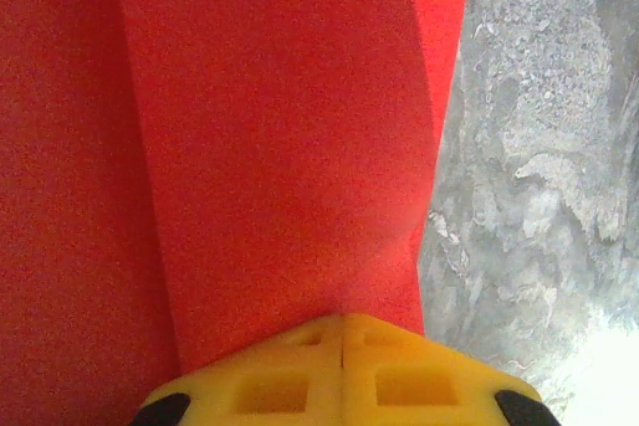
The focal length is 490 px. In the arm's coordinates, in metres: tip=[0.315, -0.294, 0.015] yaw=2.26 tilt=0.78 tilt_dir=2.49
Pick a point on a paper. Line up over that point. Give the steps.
Paper: pixel (262, 108)
Going straight down, the gripper lands at: (331, 338)
Error right in the image ~ -0.018 m
Error up in the image ~ 0.047 m
Image right, in the arm's axes = (cos(yaw), sin(yaw)) = (cos(2.26), sin(2.26)) = (-0.636, 0.772)
Image up, in the arm's axes = (-sin(yaw), cos(yaw)) = (-0.772, -0.636)
Move = error right * image right + error up * image up = -0.018 * (-0.636, 0.772) + 0.047 * (-0.772, -0.636) = (-0.025, -0.044) m
Goal = tip + move = (0.315, -0.294) + (-0.025, -0.044) = (0.290, -0.338) m
Distance to move = sqrt((-0.025)**2 + (-0.044)**2) = 0.051 m
Lined up to begin with (within 0.02 m)? 0.051 >= 0.02, so no
